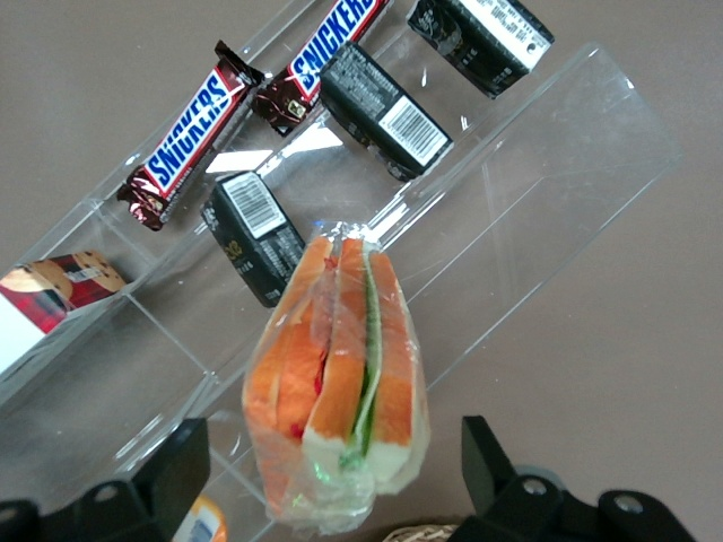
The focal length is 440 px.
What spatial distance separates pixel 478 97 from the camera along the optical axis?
0.358 meters

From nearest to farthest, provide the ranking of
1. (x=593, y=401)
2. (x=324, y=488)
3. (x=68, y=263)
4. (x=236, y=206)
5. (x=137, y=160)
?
1. (x=324, y=488)
2. (x=236, y=206)
3. (x=68, y=263)
4. (x=137, y=160)
5. (x=593, y=401)

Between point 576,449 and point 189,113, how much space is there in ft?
1.423

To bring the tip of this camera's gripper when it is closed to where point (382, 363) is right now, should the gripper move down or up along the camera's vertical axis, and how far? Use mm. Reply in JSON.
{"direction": "up", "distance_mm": 27}

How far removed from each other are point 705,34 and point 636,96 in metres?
0.077

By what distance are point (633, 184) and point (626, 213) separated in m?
0.026

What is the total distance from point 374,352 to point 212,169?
270 millimetres

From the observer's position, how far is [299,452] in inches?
5.24

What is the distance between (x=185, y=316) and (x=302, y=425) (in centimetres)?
26.8

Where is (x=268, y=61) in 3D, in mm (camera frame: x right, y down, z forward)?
(-79, -169, 347)

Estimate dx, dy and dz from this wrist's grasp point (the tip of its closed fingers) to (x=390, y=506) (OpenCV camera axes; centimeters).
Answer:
(3.1, 16.2, 24.0)

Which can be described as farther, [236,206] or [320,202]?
[320,202]

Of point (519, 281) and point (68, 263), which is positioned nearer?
point (68, 263)

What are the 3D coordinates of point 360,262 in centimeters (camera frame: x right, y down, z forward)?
(-0.2, -0.4, 18.1)

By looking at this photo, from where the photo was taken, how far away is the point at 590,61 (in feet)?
1.190

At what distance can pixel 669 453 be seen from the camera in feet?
1.336

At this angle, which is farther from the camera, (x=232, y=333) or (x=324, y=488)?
(x=232, y=333)

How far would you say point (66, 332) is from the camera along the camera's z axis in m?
0.287

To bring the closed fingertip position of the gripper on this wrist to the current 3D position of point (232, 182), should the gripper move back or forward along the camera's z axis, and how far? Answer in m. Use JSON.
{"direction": "forward", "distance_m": 0.067}

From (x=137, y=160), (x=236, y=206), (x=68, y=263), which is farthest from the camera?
(x=137, y=160)

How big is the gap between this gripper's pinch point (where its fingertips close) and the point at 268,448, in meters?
0.027

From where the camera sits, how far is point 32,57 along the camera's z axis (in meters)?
0.336

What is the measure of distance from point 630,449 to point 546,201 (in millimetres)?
248

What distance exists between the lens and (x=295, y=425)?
0.129m

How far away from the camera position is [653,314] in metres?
0.391

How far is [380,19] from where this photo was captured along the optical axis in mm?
318

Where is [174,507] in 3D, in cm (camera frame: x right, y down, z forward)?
(-5.1, 6.3, 11.4)
